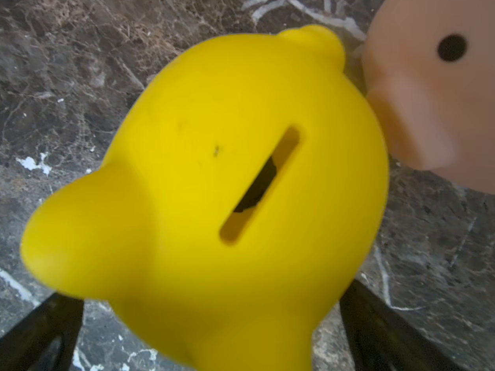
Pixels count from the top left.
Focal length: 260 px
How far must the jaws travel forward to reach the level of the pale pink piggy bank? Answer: 1.9cm
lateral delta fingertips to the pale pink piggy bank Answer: 7.9cm to the right
